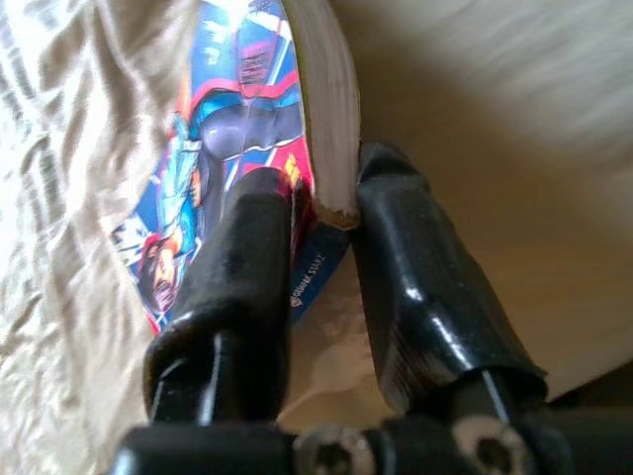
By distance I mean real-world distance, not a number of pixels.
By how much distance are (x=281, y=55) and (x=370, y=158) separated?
0.212 feet

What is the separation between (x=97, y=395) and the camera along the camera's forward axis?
31.5cm

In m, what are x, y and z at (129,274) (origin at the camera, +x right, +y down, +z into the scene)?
(-0.126, 0.028, 0.270)

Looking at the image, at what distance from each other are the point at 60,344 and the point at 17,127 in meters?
0.211

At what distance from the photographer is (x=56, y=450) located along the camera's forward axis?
0.373 meters

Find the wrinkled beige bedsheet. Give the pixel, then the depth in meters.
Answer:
(59, 247), 0.333 meters

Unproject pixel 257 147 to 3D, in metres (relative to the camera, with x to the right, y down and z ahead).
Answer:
(-0.019, -0.029, 0.135)

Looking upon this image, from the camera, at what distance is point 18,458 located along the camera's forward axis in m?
0.435

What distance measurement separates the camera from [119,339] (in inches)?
11.22

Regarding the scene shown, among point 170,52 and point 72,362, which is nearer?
point 170,52

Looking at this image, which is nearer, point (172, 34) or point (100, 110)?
point (172, 34)

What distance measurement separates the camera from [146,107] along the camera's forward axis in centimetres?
23.9

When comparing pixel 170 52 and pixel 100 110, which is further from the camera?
pixel 100 110

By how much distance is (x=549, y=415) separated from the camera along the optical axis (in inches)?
2.31

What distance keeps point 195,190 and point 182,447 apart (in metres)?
0.154

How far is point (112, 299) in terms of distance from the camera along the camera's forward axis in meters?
0.286

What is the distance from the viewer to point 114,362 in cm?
29.4

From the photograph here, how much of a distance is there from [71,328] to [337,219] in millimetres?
345

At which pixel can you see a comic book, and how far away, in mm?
[214,139], 169 mm
